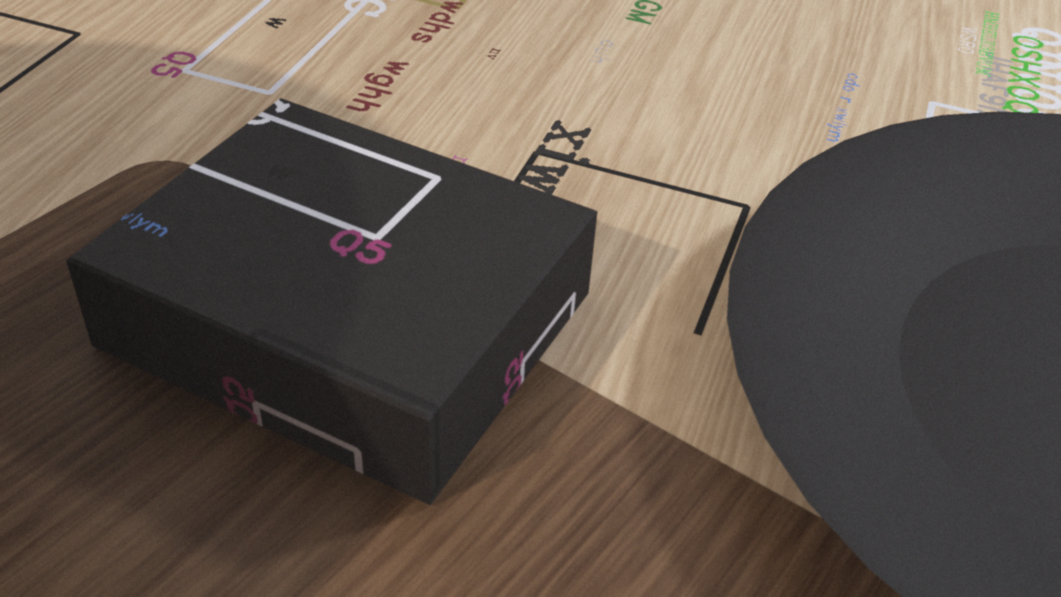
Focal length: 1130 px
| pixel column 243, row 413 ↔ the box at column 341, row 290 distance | 3 centimeters |
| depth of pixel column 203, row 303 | 23 centimeters |
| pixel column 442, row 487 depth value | 23 centimeters |
